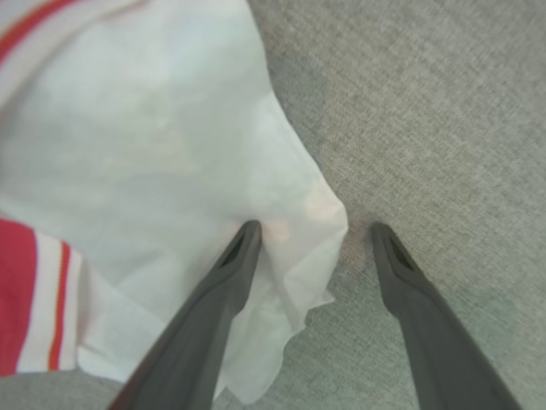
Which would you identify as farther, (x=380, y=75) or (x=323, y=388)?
(x=323, y=388)

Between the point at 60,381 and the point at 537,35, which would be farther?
the point at 60,381

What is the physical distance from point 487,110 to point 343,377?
107mm

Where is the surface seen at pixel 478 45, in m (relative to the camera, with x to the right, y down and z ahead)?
(0.056, -0.044, 0.069)

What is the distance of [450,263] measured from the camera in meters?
0.089

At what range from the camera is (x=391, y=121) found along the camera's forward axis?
0.076 meters

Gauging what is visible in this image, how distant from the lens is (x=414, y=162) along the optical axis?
0.261 ft

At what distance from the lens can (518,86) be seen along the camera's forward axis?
2.83 inches

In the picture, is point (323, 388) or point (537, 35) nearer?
point (537, 35)

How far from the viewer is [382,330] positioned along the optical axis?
0.099m

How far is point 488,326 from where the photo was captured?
0.320 feet

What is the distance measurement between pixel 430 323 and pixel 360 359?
0.170 feet

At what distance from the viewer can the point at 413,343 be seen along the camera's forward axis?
66 millimetres

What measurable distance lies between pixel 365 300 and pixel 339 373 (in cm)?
3.4

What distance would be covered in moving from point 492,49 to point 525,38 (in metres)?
0.010

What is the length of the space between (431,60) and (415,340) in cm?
7.4

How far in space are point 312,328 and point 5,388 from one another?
0.457ft

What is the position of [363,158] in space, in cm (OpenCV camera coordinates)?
(2.7, -1.4, 8.0)

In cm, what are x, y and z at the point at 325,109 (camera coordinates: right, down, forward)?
(1.5, -2.7, 7.6)

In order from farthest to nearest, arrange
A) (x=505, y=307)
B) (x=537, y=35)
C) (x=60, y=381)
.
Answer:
(x=60, y=381)
(x=505, y=307)
(x=537, y=35)

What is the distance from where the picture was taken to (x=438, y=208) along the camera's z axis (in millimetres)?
84

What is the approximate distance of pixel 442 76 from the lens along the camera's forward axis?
2.84 inches

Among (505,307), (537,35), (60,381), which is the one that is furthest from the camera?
(60,381)
